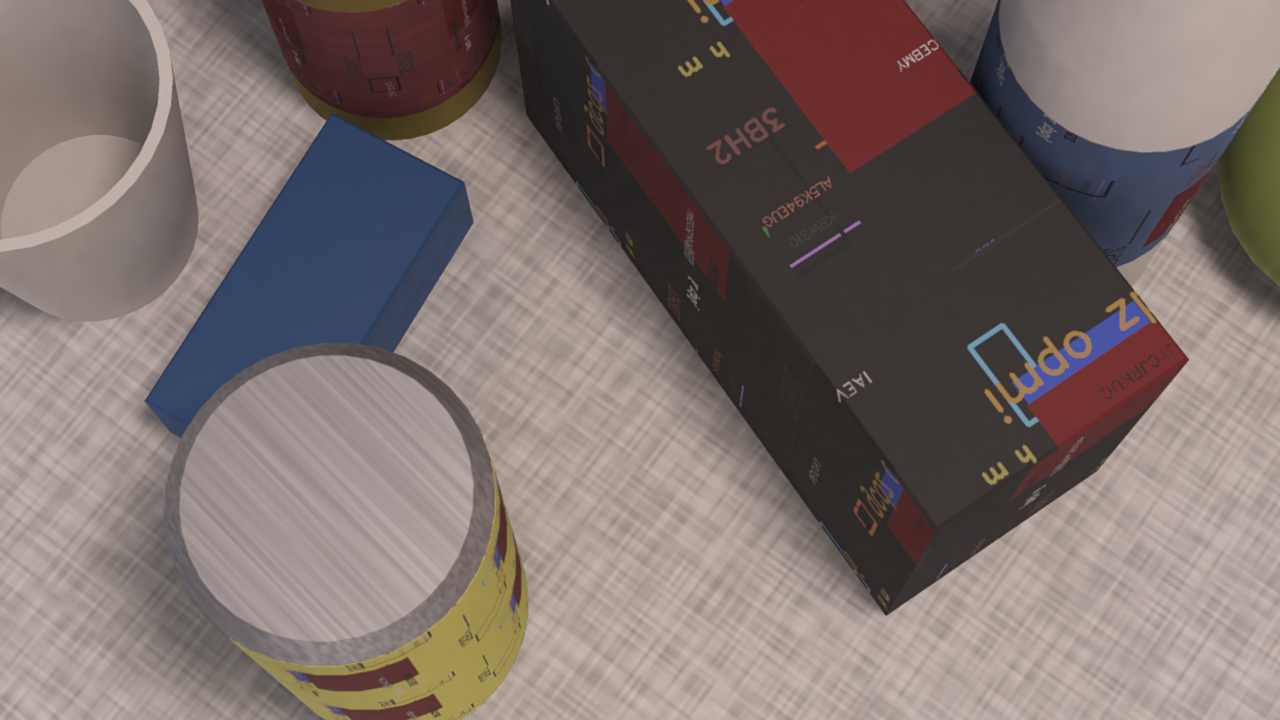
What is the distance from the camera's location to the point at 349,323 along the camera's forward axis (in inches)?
20.22

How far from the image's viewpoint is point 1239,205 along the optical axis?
20.19 inches

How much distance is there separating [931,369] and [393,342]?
161 mm

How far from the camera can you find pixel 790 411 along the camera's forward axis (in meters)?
0.483

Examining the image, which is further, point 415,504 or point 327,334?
point 327,334

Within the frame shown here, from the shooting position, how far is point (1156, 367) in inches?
17.22

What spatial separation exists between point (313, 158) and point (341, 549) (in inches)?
6.09

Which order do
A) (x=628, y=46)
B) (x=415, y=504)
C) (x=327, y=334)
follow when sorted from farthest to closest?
(x=327, y=334) → (x=628, y=46) → (x=415, y=504)

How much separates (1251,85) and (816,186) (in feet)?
0.307

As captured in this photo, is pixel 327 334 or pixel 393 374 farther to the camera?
pixel 327 334

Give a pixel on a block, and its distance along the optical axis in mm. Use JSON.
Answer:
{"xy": [324, 265], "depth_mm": 518}

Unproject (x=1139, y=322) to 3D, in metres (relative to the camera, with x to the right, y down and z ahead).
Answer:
(0.107, -0.008, 0.441)

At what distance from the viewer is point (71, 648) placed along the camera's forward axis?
0.520m

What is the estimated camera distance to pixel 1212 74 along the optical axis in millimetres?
406

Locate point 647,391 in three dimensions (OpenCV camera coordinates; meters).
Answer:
(0.002, 0.008, 0.539)

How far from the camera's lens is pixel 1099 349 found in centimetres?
43.9

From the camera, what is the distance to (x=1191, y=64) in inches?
15.86

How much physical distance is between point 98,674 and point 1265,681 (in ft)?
0.960
